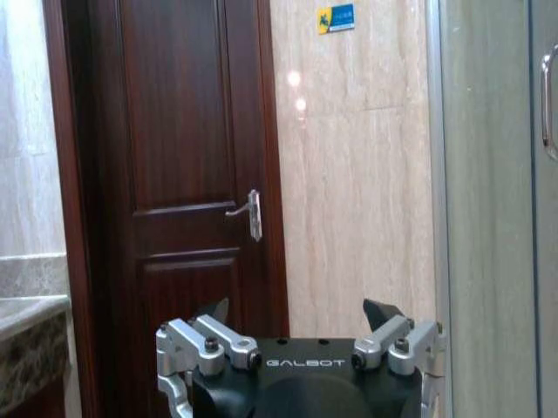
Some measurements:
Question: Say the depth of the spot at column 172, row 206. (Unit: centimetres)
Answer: approx. 114 cm

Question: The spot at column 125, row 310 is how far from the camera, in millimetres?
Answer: approx. 1176 mm

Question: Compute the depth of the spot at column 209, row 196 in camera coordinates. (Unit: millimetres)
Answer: approx. 1120 mm

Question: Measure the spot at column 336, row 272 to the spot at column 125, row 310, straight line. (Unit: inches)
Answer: approx. 34 in

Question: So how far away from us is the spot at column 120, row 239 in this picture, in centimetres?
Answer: approx. 116 cm

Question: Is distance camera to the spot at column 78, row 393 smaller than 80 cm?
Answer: no

